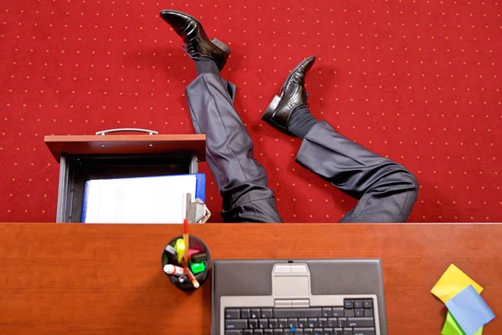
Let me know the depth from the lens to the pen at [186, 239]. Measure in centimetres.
105.9
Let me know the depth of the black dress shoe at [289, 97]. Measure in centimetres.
191.4
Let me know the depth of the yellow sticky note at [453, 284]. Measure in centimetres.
118.8
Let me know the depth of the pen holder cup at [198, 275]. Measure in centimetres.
109.7
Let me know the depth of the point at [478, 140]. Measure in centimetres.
199.3
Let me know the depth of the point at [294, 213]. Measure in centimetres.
188.5
